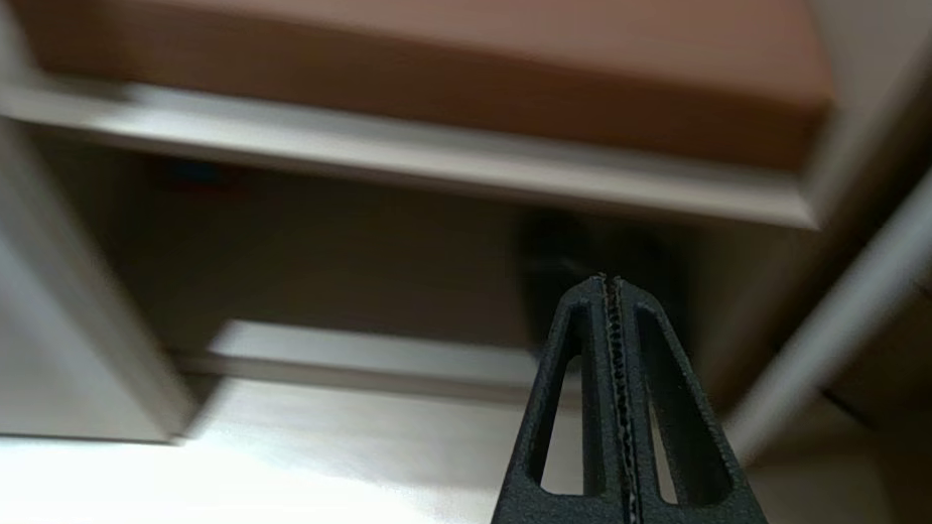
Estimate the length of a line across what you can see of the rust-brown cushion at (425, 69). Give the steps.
True size ≈ 65.7 cm
Endpoints: (45, 69), (827, 69)
Size in pixels = 827 - 45 = 782 px
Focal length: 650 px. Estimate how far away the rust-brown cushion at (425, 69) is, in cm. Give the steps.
Distance from the camera = focal length · true size / size in pixels = 650 · 65.7 / 782 = 54.6 cm
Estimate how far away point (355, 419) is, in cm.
85.6
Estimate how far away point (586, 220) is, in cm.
97.0
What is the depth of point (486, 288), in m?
0.908
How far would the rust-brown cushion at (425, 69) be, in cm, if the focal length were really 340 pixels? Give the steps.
Distance from the camera = focal length · true size / size in pixels = 340 · 65.7 / 782 = 28.6 cm
